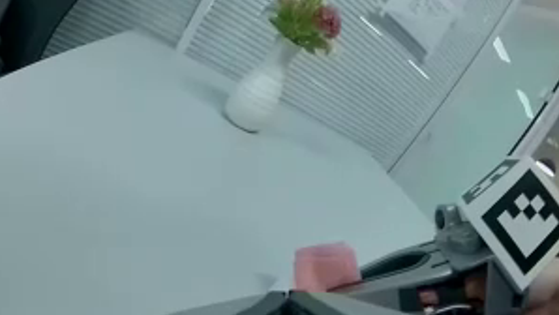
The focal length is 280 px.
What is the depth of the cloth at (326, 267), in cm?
23.3
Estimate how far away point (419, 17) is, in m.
1.05
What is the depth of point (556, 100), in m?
1.56
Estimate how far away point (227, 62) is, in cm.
93.9
